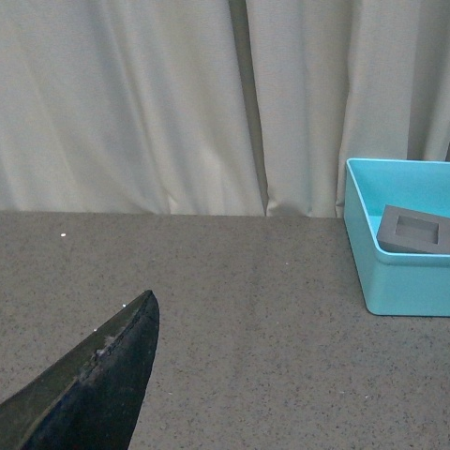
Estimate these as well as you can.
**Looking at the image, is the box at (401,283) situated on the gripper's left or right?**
right

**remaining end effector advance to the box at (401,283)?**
0.251 meters

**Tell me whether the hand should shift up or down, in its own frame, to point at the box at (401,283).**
down

